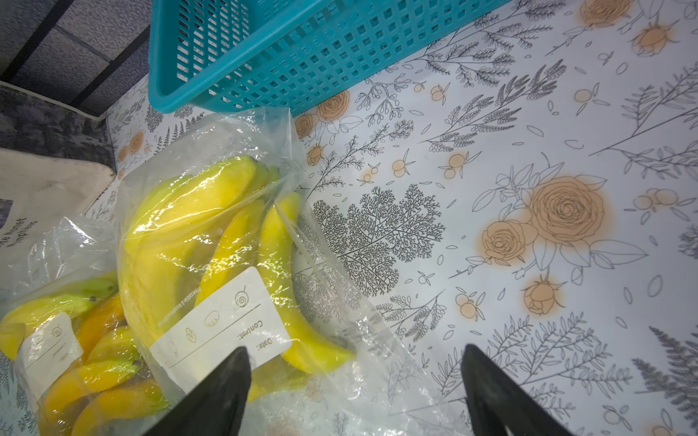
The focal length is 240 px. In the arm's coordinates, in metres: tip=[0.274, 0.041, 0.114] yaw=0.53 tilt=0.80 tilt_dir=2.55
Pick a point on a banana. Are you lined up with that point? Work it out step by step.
Banana: at (313, 355)
Going straight down, the gripper lands at: (410, 323)
Gap right in the picture ~ -0.067 m
Gap up in the picture ~ -0.022 m
Picture right, in the arm's axes = (cos(yaw), sin(yaw)) = (cos(0.53), sin(0.53)) = (0.863, 0.506)
Picture up, in the arm's axes = (-sin(yaw), cos(yaw)) = (-0.506, 0.863)
Move = gap right * picture right + gap up * picture up = -0.067 * (0.863, 0.506) + (-0.022) * (-0.506, 0.863) = (-0.047, -0.053) m
Target = tip + move = (0.274, 0.041) + (-0.047, -0.053) = (0.227, -0.012) m
Distance to move = sqrt((-0.047)**2 + (-0.053)**2) = 0.071 m
Lined up (within 0.02 m)? 0.071 >= 0.02, so no
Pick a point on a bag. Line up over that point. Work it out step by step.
Bag: at (221, 241)
Going straight down, the gripper lands at: (410, 323)
Gap right in the picture ~ -0.125 m
Gap up in the picture ~ 0.055 m
Picture right, in the arm's axes = (cos(yaw), sin(yaw)) = (cos(0.53), sin(0.53)) = (0.863, 0.506)
Picture up, in the arm's axes = (-sin(yaw), cos(yaw)) = (-0.506, 0.863)
Move = gap right * picture right + gap up * picture up = -0.125 * (0.863, 0.506) + 0.055 * (-0.506, 0.863) = (-0.136, -0.016) m
Target = tip + move = (0.274, 0.041) + (-0.136, -0.016) = (0.138, 0.025) m
Distance to move = sqrt((-0.136)**2 + (-0.016)**2) = 0.137 m
Lined up to begin with (within 0.02 m)? 0.137 >= 0.02, so no
